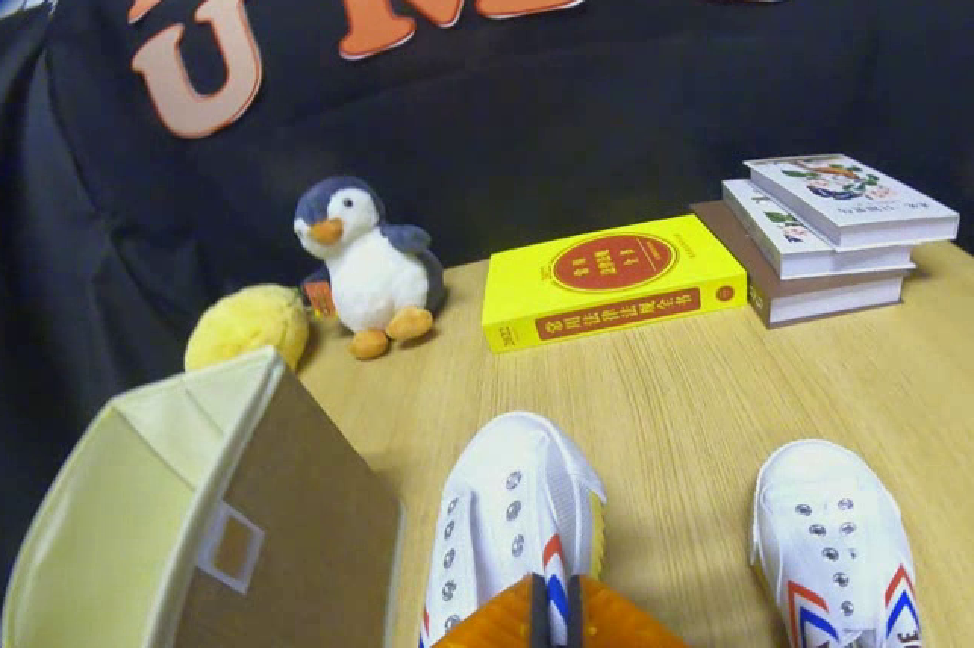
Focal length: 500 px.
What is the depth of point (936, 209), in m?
0.375
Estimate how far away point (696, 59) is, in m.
0.555
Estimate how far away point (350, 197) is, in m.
0.489
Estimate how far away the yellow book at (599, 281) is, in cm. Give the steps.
Real span ≈ 27.3 cm
Edges: (484, 304), (732, 255)
Span in the image = √((732 − 484)² + (304 − 255)²) = 253 px
Depth = focal length × real span / span in the image = 500 × 27.3 / 253 = 54.0 cm
